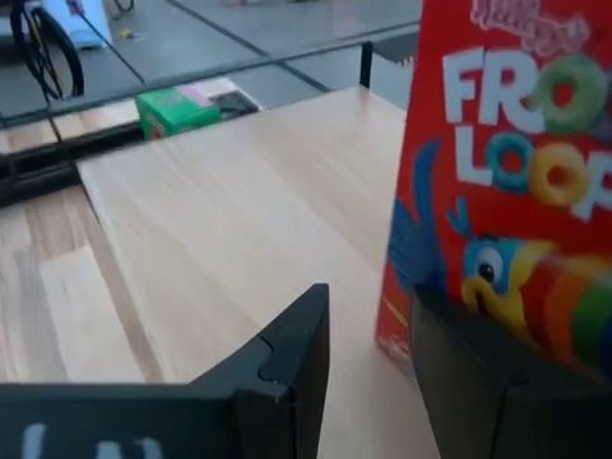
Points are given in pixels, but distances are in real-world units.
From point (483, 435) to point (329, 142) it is twenty centimetres.
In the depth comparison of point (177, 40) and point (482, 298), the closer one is point (482, 298).
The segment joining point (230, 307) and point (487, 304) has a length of ten centimetres.
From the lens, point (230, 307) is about sixteen centimetres away.
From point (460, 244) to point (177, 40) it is three hundred sixty-one centimetres.
